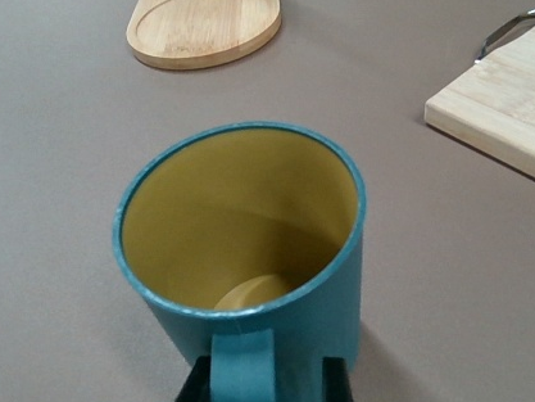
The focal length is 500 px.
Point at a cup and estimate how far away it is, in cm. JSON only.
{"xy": [237, 226], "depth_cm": 22.2}
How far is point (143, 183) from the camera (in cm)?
17.6
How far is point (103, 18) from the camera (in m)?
0.486
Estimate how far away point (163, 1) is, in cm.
47.0
